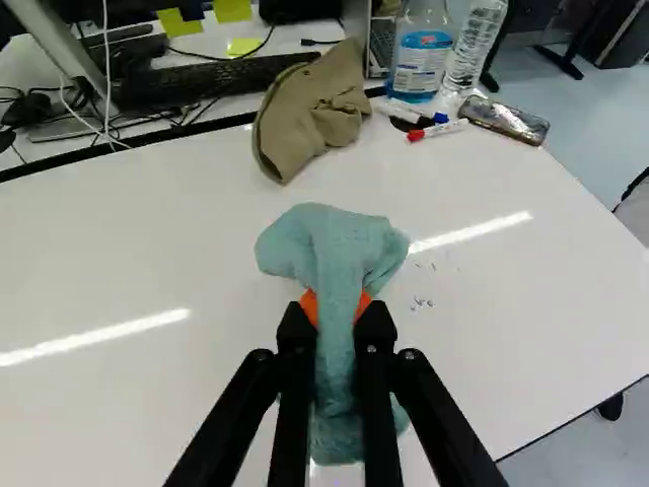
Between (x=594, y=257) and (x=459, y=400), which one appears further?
(x=594, y=257)

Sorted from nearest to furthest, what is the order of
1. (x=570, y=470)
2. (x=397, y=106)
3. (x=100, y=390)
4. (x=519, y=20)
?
(x=100, y=390), (x=397, y=106), (x=570, y=470), (x=519, y=20)

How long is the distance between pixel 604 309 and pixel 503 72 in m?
2.685

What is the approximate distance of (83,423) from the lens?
9.29 inches

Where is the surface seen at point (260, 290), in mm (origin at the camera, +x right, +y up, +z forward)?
(-95, -49, 310)

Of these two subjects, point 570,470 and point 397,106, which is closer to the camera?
point 397,106

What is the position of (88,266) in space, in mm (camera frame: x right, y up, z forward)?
(-336, -19, 324)

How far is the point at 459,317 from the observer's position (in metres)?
0.293

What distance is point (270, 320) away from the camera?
11.50 inches

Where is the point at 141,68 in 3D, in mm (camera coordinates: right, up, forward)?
(-442, 423, 538)

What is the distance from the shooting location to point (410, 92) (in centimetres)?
48.6

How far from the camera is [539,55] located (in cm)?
223.5

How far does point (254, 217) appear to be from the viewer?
36.7cm

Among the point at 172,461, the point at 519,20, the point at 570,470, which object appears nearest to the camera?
the point at 172,461

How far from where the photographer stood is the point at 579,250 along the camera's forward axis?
336 mm

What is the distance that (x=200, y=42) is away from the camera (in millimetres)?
633

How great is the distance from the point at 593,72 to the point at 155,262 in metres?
3.597

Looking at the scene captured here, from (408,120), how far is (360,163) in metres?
0.143

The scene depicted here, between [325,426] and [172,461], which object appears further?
[172,461]

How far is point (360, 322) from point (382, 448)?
0.056m

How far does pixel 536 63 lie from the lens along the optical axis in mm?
2156

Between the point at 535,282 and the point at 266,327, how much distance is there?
1.150 ft

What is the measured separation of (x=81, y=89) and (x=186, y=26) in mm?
236
